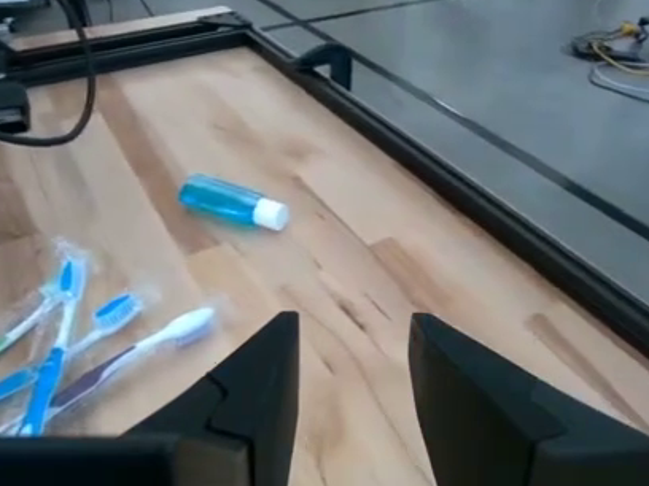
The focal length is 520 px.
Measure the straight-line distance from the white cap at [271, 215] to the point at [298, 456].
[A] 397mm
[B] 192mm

B

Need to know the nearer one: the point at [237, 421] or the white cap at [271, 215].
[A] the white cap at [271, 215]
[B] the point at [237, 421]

B

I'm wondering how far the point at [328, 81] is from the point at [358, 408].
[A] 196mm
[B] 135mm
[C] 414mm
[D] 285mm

C

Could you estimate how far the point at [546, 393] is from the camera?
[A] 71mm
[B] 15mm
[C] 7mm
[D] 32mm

A

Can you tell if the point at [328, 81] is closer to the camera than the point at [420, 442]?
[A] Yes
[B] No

B

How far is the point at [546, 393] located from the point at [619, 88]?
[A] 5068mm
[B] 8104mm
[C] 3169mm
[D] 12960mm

C

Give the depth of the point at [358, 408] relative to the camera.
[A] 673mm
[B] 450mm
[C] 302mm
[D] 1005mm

C

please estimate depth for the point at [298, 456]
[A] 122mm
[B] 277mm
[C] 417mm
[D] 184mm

B

